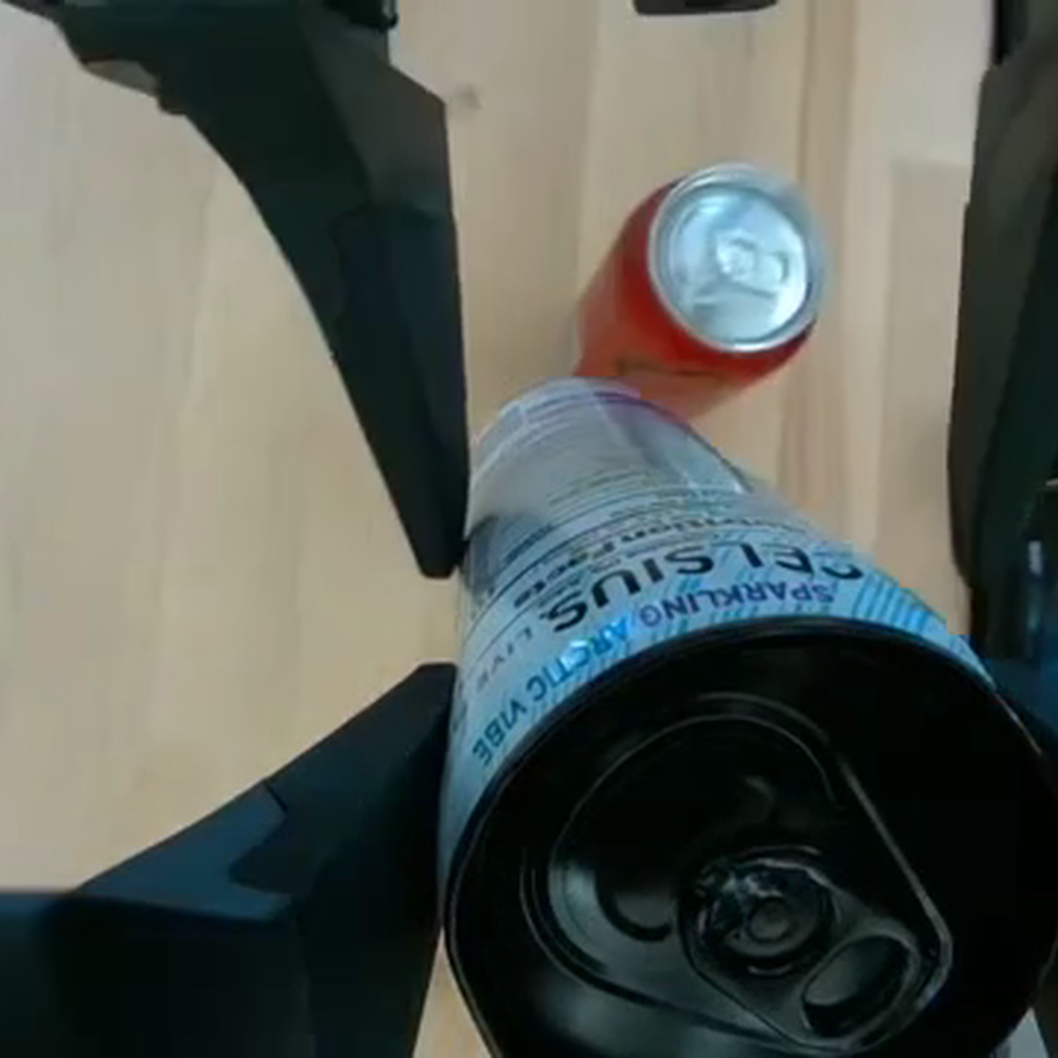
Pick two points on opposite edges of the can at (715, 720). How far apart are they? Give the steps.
True size ≈ 4.6 cm
Opposite edges: (453, 714), (1018, 728)
Size in pixels = √((1018 - 453)² + (728 - 714)²) = 565 px
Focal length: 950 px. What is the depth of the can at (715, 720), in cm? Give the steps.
Depth = focal length × true size / size in pixels = 950 × 4.6 / 565 = 7.7 cm
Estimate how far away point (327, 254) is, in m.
0.12
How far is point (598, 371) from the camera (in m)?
0.33
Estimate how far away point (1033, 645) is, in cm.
41.6
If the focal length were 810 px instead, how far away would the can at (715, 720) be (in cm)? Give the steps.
Depth = focal length × true size / size in pixels = 810 × 4.6 / 565 = 6.6 cm
